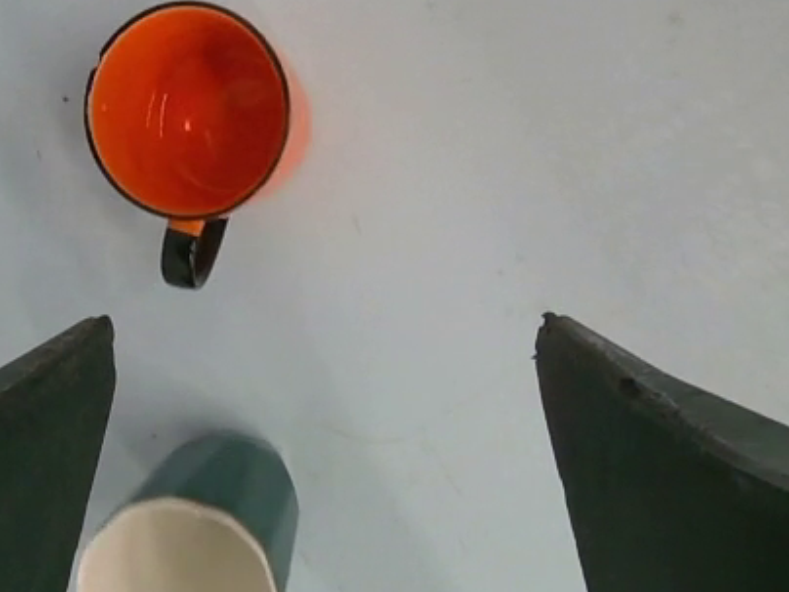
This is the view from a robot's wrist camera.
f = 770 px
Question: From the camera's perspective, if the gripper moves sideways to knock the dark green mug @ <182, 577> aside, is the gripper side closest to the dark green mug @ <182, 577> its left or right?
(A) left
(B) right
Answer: A

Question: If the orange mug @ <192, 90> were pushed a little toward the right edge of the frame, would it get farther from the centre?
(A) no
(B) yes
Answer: A

